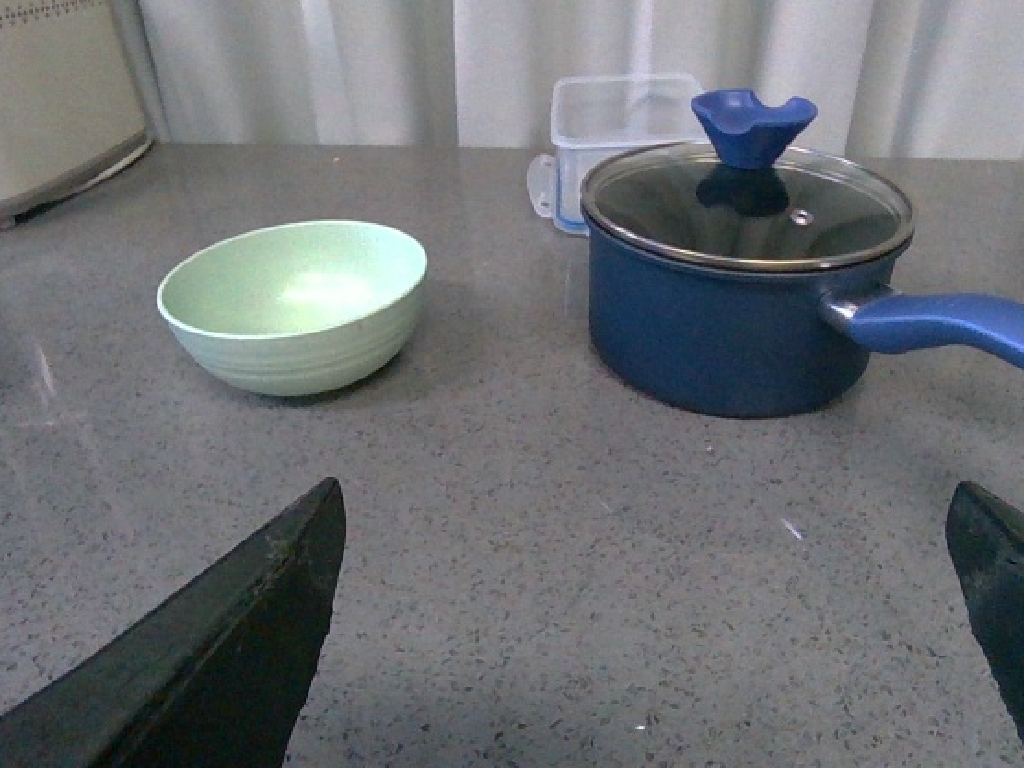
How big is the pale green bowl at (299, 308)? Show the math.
Physical span: about 12.3 cm
Edges: (159, 308), (420, 308)
Span in the image = 420 - 159 = 261 px
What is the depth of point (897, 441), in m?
0.349
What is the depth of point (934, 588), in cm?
27.4
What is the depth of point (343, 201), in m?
0.631
